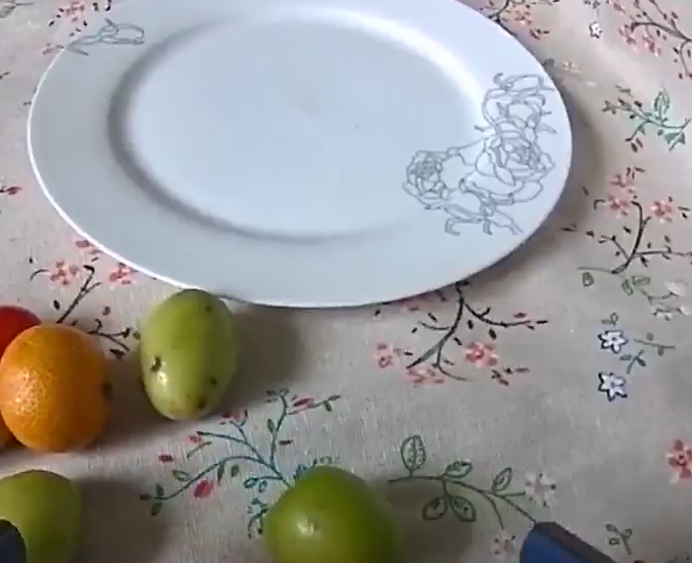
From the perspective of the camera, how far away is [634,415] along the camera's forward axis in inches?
8.29

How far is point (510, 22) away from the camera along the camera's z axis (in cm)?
35.9

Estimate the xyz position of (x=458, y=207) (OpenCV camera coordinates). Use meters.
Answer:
(0.038, -0.025, 0.253)

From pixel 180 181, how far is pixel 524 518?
159 millimetres

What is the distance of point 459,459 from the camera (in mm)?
200

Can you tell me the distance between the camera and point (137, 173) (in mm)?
259

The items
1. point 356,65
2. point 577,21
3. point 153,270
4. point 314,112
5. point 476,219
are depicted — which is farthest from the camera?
point 577,21

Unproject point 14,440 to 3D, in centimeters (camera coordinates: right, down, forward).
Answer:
(-9.0, 4.2, 18.9)

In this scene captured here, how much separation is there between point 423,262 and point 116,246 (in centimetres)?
9.4

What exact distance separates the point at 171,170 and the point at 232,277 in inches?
2.41

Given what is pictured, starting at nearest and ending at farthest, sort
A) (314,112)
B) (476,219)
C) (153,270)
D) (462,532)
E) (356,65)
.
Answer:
1. (462,532)
2. (153,270)
3. (476,219)
4. (314,112)
5. (356,65)

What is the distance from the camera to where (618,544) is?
187 mm

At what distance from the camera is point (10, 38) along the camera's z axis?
12.48 inches

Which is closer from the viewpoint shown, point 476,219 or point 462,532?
point 462,532

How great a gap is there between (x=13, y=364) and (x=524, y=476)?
138mm

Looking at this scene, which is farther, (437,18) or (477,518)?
(437,18)

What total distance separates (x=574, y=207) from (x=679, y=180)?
0.193ft

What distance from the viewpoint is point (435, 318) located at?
9.10 inches

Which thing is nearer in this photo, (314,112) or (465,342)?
(465,342)

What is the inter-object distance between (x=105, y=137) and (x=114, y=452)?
128 millimetres

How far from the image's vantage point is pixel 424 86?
0.306m

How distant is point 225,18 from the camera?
0.324m

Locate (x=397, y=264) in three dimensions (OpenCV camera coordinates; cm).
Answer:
(1.6, -0.5, 23.4)
